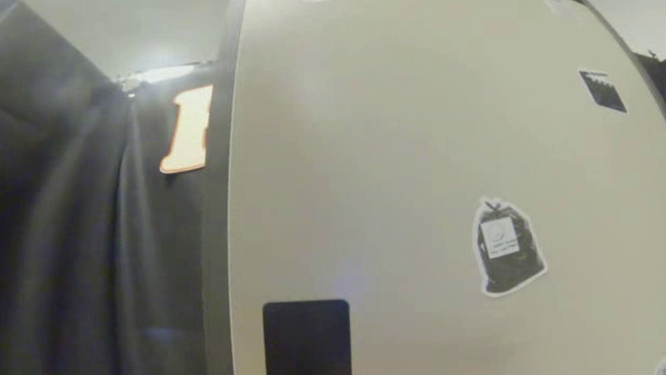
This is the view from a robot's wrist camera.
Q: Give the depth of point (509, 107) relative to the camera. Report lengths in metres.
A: Roughly 0.190m.
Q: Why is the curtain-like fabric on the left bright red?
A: The fabric on the left isn't red; it is dark, close to black or grey.
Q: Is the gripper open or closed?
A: Can't tell; no gripper is clearly visible.
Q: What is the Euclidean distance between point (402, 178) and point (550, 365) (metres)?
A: Roughly 0.135m.
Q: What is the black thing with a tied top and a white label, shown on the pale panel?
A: It looks like a sticker or cutout picture of a black drawstring bag.
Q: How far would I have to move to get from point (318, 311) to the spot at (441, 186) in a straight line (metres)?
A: Roughly 0.096m.
